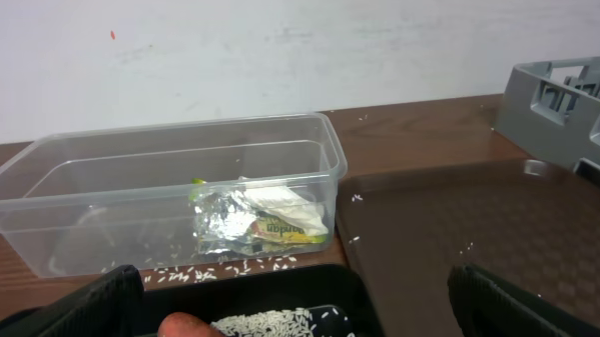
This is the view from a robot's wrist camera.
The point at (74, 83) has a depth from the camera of 540 millimetres.
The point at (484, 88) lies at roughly 649 millimetres from the camera.
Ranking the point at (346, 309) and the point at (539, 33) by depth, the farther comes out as the point at (539, 33).
